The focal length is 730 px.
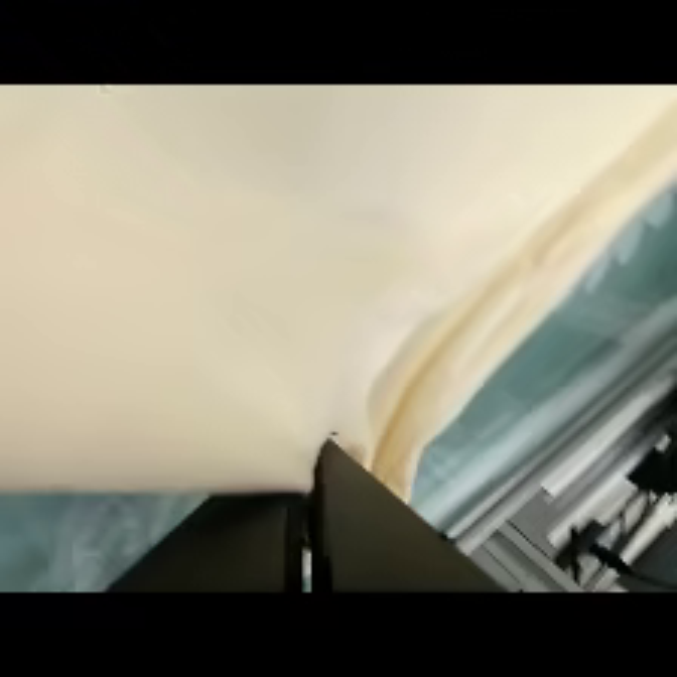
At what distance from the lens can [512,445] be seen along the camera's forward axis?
35.4 cm

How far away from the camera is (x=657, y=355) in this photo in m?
0.423

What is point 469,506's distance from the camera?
1.203 ft

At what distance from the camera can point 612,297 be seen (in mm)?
317

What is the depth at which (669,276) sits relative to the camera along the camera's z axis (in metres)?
0.350
